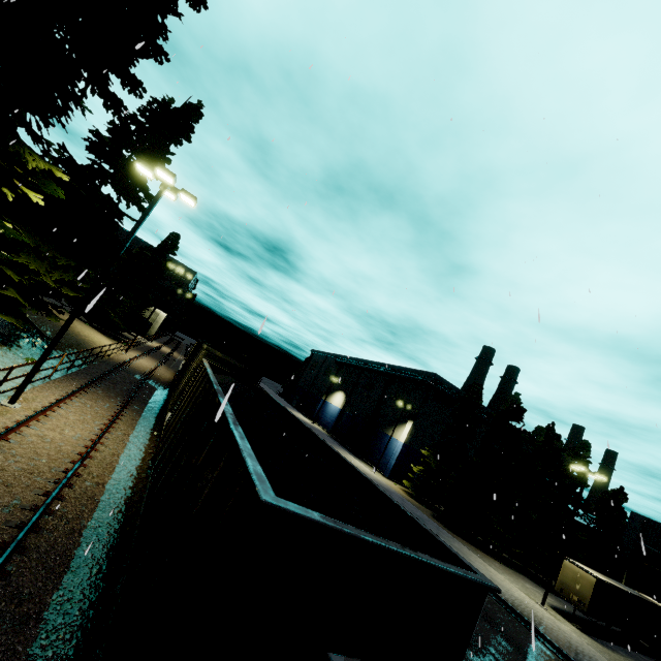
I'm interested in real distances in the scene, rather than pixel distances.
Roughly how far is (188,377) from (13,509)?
8171 millimetres

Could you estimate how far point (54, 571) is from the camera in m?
6.38

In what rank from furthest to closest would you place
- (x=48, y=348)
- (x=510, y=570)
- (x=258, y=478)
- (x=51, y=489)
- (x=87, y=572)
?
(x=510, y=570) → (x=48, y=348) → (x=51, y=489) → (x=87, y=572) → (x=258, y=478)

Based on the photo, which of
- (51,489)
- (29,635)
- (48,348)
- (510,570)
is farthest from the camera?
(510,570)

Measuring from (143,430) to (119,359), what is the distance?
15580mm

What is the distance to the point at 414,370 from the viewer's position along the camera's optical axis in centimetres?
5094

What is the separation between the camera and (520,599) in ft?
69.0

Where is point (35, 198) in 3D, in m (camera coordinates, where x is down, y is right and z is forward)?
(-4.56, -10.21, 11.45)

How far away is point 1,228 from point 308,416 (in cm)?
6823

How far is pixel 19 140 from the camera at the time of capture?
10.0 metres

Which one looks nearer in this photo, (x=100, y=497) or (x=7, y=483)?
(x=7, y=483)

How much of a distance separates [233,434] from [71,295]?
1953 centimetres

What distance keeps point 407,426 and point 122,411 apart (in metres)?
38.1

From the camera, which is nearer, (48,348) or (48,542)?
(48,542)

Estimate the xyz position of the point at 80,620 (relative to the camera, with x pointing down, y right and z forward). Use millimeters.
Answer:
(4992, -4316, 5695)

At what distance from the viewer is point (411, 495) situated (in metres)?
41.8

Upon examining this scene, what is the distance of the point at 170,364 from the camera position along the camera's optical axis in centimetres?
4256

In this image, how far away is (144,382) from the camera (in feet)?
80.3

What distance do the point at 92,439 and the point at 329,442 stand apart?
1584 inches

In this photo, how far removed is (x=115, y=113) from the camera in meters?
11.7

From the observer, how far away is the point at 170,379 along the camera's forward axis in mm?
31469

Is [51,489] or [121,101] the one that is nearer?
[51,489]

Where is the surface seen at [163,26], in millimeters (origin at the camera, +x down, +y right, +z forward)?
(-10670, -5851, 11594)
